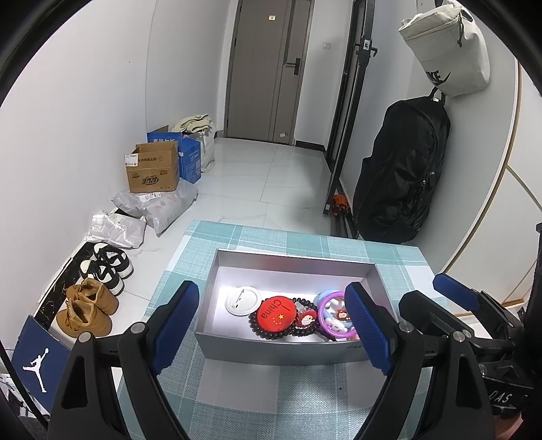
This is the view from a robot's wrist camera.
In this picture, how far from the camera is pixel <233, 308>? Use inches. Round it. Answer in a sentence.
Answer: It's about 8in away.
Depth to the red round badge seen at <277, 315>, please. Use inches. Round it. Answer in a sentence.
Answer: I'd say 8in.
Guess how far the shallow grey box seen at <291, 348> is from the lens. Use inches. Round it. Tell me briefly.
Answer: 6in.
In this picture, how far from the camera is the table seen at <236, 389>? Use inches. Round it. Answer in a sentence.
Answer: I'd say 6in.
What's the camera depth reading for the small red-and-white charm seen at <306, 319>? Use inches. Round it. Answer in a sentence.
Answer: I'd say 8in.
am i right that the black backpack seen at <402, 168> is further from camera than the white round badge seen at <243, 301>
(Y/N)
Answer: Y
